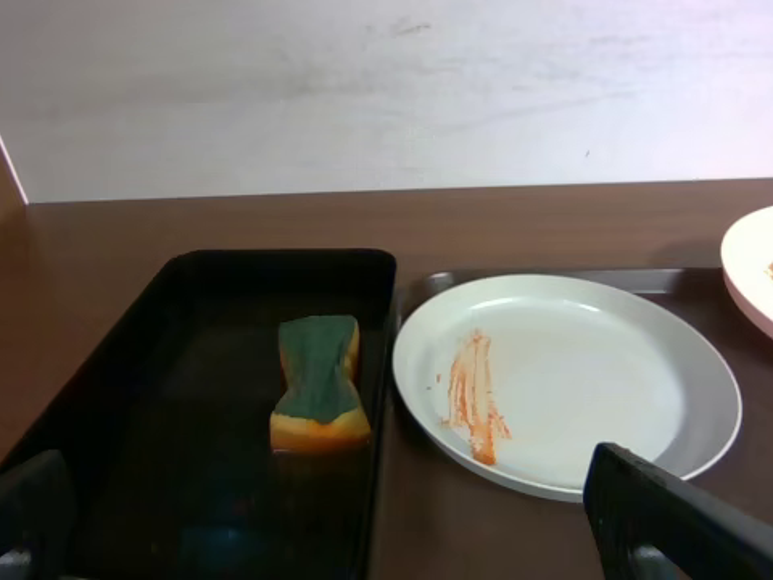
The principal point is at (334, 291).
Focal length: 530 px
Question: With the camera at the origin and axes x right, y down, z forward, what are the coordinates of the sponge in cm?
Answer: (-0.8, 6.9, 28.3)

